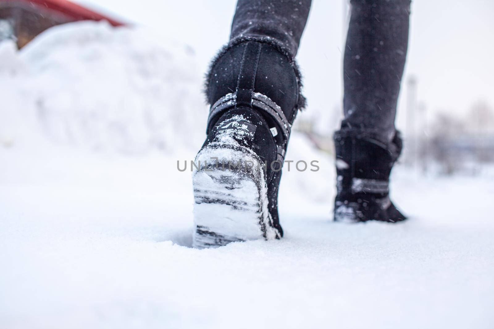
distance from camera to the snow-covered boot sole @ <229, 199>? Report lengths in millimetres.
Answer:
429 mm
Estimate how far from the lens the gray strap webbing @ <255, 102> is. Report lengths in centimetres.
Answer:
46.8 cm
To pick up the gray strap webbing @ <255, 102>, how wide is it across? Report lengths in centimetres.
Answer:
1.7 cm
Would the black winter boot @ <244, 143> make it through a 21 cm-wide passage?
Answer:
Yes
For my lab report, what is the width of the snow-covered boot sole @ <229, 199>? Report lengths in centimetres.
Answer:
8.5 cm
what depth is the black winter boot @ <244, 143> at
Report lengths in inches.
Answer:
16.9 in
